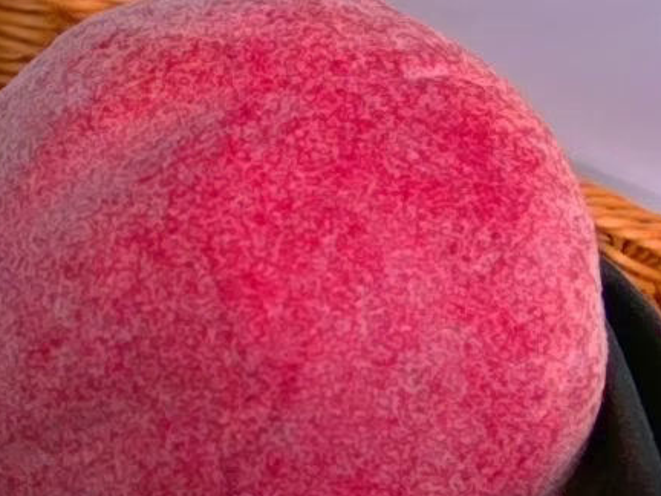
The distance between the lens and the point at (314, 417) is 0.08 meters.
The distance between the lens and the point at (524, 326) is 0.09 meters.
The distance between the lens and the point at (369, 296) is 0.08 meters.
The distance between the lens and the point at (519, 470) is 0.09 meters.
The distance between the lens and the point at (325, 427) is 0.08 meters.
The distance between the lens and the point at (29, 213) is 0.08 meters.
